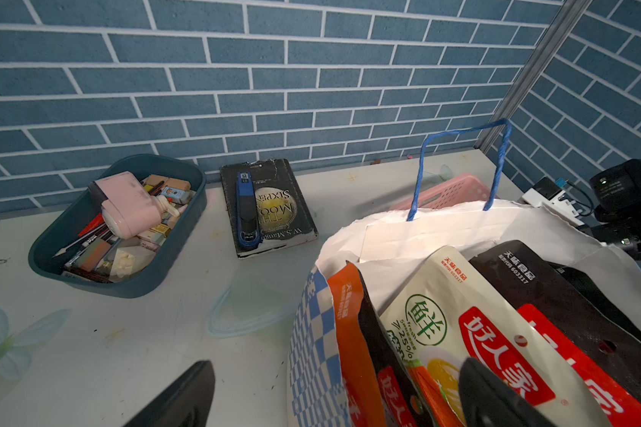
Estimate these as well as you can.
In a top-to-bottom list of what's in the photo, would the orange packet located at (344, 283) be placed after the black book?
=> Yes
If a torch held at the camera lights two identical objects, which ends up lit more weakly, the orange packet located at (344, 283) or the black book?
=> The black book
